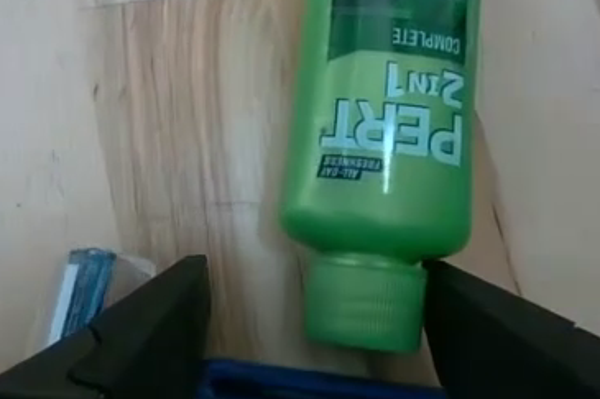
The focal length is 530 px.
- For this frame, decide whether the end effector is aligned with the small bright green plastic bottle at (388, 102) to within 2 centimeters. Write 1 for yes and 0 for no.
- 0
